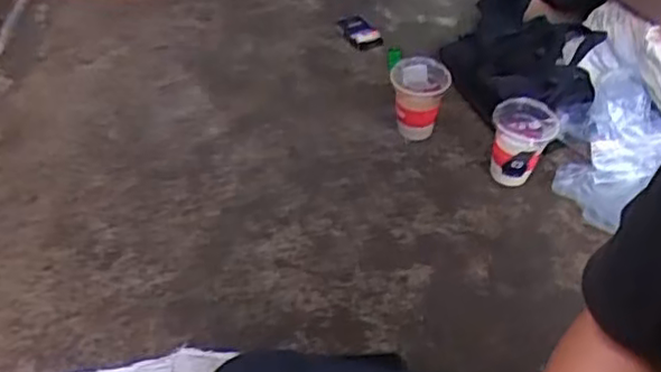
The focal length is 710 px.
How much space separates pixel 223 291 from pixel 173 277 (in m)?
0.074

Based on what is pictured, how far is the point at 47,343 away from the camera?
0.878 meters

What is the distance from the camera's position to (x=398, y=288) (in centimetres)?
95.7

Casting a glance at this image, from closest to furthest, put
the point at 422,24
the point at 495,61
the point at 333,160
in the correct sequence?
1. the point at 333,160
2. the point at 495,61
3. the point at 422,24

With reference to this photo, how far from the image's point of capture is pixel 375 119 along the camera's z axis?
4.209 feet

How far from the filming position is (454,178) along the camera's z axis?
114.4cm

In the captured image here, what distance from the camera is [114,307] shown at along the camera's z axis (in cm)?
92.6

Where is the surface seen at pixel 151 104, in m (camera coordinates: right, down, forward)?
(-0.314, -0.143, 1.245)

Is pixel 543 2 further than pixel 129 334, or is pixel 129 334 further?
pixel 543 2

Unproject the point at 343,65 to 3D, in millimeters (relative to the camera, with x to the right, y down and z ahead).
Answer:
(26, -242, 1424)

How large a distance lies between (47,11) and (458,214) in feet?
2.901

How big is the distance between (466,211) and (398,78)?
10.29 inches

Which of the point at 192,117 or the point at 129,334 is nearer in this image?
the point at 129,334

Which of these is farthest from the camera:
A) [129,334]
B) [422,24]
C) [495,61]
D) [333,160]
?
[422,24]

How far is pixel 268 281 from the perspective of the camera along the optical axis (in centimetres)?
95.2

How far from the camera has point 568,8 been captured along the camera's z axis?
1375 millimetres

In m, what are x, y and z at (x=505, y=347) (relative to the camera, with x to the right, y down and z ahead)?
(0.216, 0.199, 0.872)

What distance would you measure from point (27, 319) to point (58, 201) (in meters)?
0.211

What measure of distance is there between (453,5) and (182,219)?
95.0 cm

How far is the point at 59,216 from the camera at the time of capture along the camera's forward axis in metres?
1.024

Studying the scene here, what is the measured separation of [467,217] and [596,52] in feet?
1.420

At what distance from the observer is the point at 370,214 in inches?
42.34

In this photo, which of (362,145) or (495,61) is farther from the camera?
(495,61)
